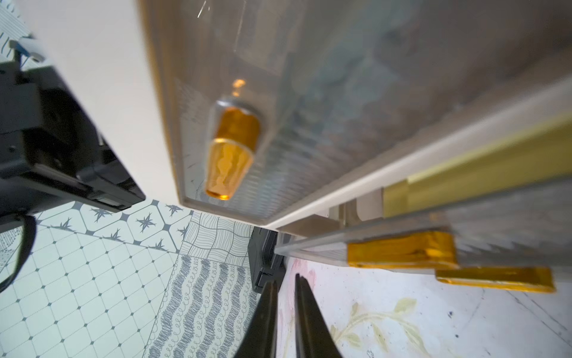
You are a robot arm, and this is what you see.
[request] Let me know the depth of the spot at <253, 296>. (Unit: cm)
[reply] approximately 62.5 cm
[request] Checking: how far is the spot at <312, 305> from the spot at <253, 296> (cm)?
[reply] approximately 63.7 cm
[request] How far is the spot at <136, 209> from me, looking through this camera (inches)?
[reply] approximately 22.8 in
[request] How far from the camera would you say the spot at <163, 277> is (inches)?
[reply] approximately 21.7 in
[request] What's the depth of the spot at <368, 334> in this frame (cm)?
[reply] approximately 23.2 cm
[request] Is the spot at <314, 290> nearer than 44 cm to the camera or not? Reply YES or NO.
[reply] YES
